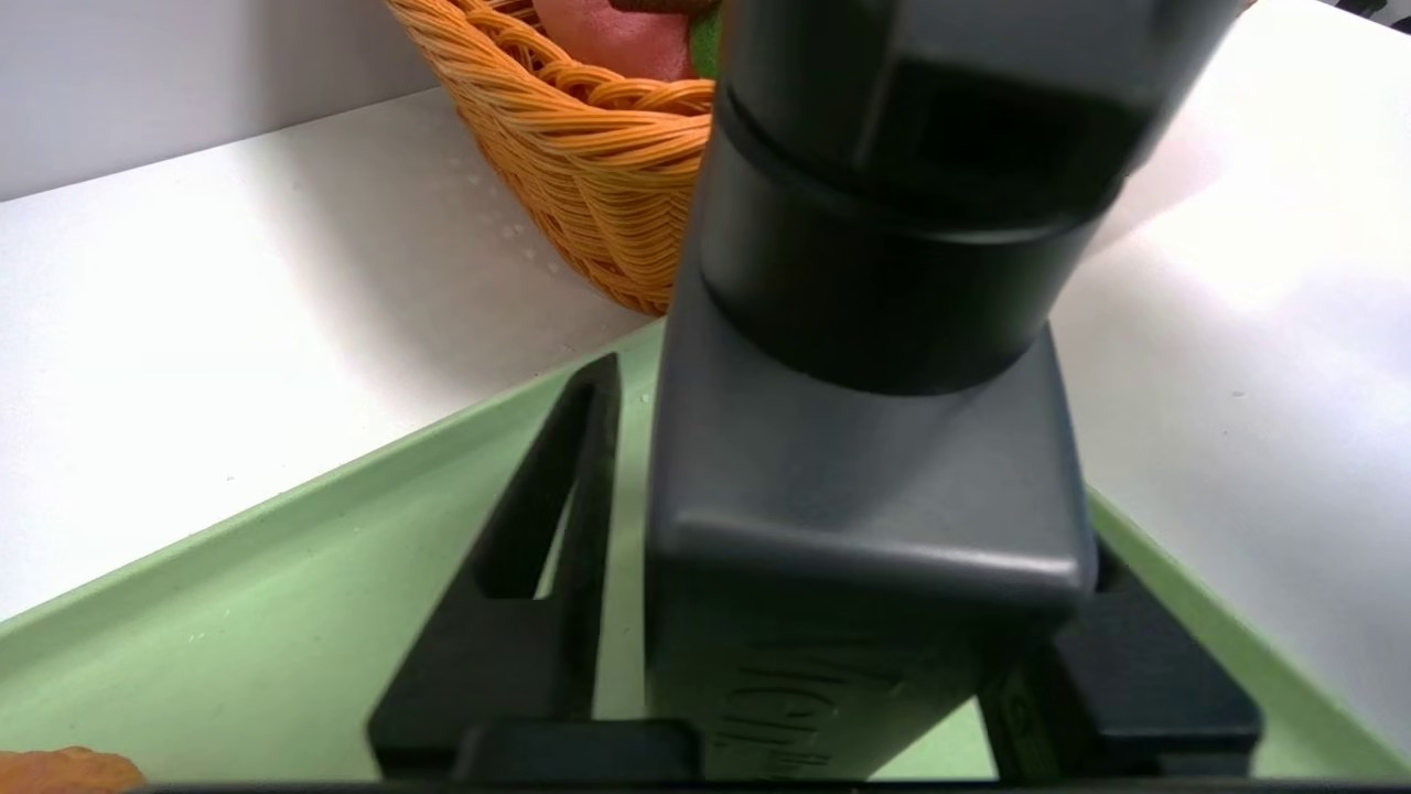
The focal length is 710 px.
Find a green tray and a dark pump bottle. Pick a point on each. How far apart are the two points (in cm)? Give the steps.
Green tray: pixel (207, 663), depth ≈ 14.0 cm
Dark pump bottle: pixel (874, 558), depth ≈ 5.5 cm
Offset across the image ≈ 11.9 cm
Depth offset = 14.0 - 5.5 = 8.5 cm
Straight-line distance = sqrt(offset across the image^2 + depth offset^2) = sqrt(11.9^2 + 8.5^2) = 14.6 cm
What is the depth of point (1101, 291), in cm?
23.0
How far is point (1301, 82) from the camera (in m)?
0.336
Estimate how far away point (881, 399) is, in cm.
6.3
